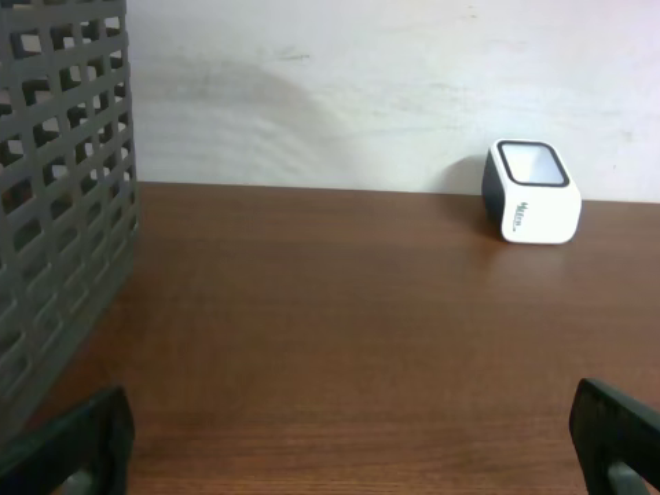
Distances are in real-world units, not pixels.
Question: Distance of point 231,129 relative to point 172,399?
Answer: 0.386 m

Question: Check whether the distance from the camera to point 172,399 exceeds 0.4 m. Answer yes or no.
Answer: No

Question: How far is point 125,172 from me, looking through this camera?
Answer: 0.388 m

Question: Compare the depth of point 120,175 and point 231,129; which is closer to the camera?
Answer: Point 120,175

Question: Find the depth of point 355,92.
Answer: 0.568 m

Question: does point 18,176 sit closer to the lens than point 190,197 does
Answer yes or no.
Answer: Yes

